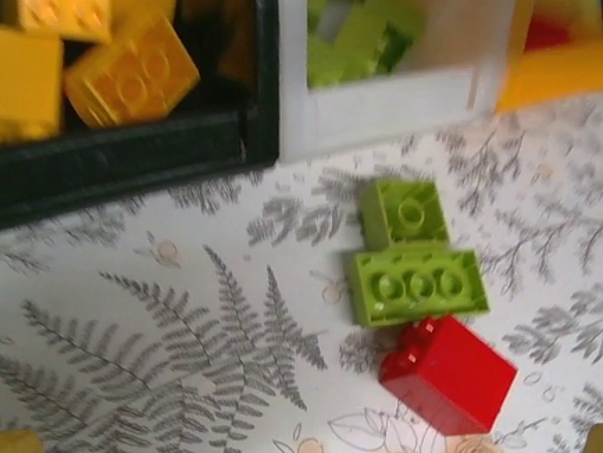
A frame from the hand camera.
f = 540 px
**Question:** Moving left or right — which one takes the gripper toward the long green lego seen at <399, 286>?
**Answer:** Right

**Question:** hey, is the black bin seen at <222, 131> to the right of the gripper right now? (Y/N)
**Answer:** N

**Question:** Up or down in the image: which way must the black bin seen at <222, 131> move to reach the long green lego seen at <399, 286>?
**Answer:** Down

